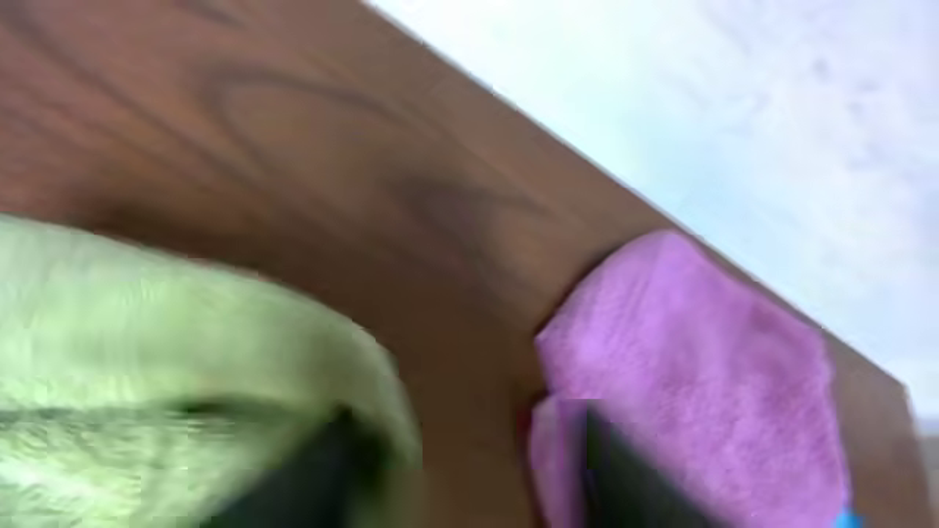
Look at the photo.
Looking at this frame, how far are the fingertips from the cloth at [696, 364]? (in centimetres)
26.2 cm
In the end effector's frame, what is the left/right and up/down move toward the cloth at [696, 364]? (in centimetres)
14.8 cm right and 11.7 cm down
